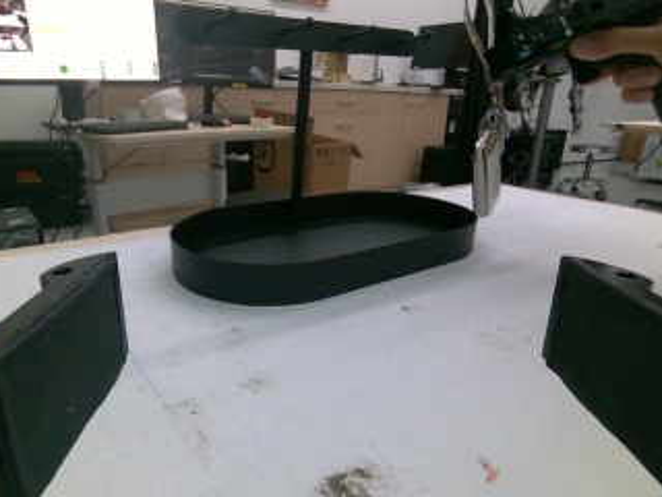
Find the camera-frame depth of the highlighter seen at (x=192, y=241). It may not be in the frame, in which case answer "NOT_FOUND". NOT_FOUND
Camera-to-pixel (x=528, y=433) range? Around 21.0 centimeters.
